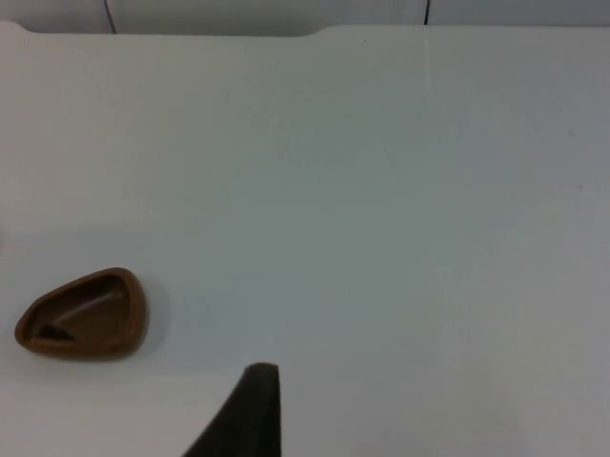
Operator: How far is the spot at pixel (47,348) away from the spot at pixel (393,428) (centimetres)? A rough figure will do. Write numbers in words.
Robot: Twenty-five centimetres
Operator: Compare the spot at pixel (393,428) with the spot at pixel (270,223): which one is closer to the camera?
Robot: The spot at pixel (393,428)
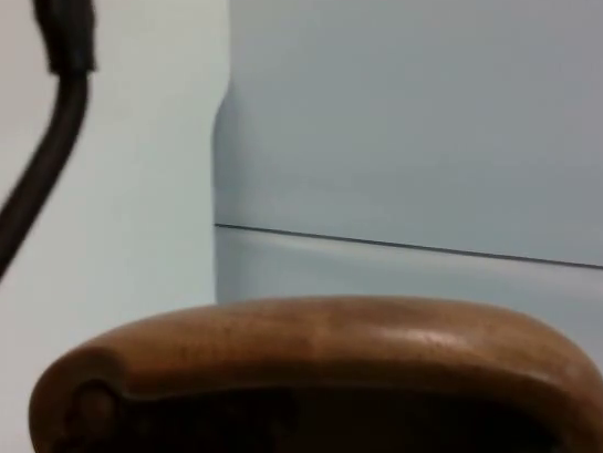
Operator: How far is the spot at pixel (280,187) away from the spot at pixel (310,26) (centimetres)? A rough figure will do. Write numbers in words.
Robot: Thirteen centimetres
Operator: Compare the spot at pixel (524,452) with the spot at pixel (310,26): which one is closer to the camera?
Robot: The spot at pixel (524,452)
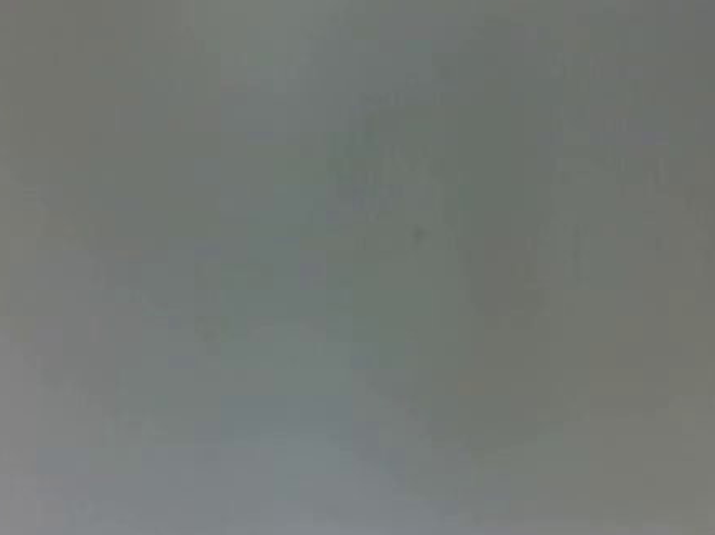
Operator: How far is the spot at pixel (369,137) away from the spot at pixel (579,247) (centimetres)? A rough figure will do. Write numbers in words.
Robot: Five centimetres
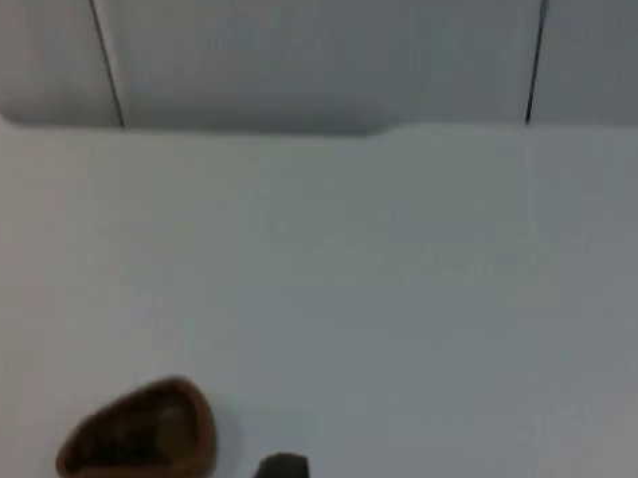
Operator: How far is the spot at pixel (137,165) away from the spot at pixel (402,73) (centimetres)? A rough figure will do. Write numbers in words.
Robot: Twenty-six centimetres
